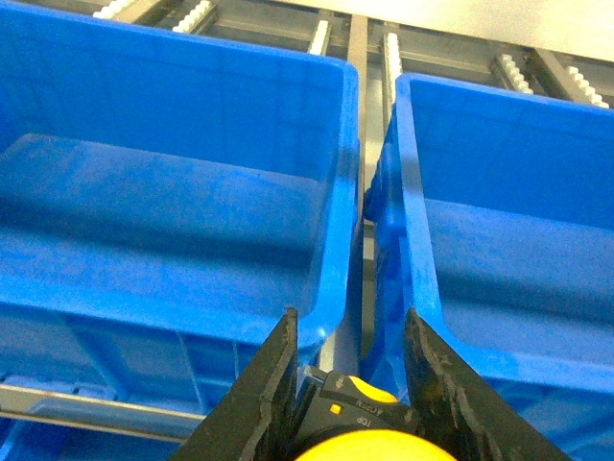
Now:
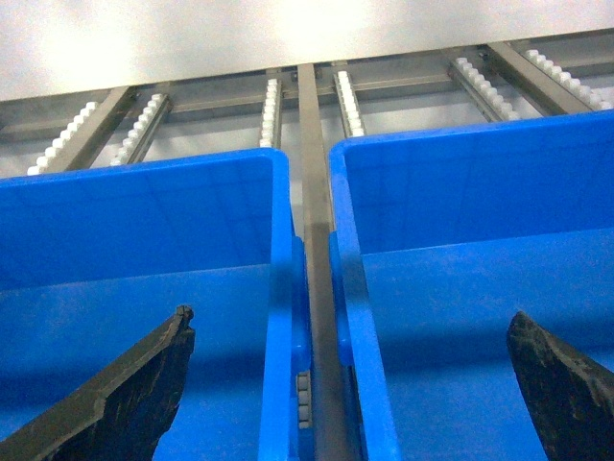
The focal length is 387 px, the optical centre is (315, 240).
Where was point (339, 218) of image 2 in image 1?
[400, 130]
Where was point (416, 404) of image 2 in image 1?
hidden
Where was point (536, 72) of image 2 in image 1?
[573, 86]
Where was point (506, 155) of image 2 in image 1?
[545, 130]
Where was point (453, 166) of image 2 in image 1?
[496, 127]
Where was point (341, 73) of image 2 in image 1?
[391, 35]
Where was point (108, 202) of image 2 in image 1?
[174, 68]
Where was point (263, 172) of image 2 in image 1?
[330, 81]
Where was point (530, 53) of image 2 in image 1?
[570, 69]
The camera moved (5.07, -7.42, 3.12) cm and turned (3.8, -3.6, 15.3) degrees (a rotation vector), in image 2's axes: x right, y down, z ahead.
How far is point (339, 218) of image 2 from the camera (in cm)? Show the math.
In image 1: (400, 130)
Lens distortion: small
Without the rotation = (400, 130) rotated by (-3.8, 3.6, -15.3) degrees = (395, 134)
Parallax in y = 134 - 218 = -84 px
Pixels from centre = 134 - 240 = -106 px
Depth = (focal length * move down - pixels from centre * move ahead) / parallax = (387 * (-7.42) - (-106) * 3.12) / (-84) = (-2871.54 - (-330.72)) / (-84) = -2540.82 / (-84) = 30.2 cm
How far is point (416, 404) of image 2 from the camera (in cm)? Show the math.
In image 1: hidden, so can't triangulate
Estimated depth: about 35.2 cm
